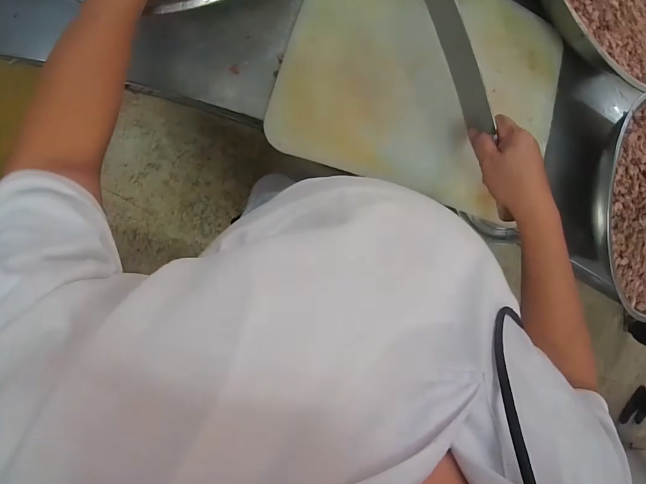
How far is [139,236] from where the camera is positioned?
52.63 inches

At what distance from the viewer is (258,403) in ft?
0.464

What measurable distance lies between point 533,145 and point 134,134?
130.5 centimetres

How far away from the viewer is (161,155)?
125.0 cm

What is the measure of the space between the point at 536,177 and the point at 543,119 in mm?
206

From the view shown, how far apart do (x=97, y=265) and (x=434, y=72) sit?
1.467 feet

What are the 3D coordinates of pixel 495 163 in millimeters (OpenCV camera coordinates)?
(184, -84, 365)

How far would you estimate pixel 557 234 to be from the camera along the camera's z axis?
1.119ft

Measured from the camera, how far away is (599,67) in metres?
0.465

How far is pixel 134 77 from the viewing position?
45.0cm

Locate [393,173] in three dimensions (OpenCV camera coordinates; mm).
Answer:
(88, -85, 460)

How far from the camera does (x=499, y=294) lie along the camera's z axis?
10.40 inches

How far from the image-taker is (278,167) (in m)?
1.352

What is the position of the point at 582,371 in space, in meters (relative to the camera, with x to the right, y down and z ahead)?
(0.283, 0.135, 0.319)

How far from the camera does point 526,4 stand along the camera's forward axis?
43.1 cm

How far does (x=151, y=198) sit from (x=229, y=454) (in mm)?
1348
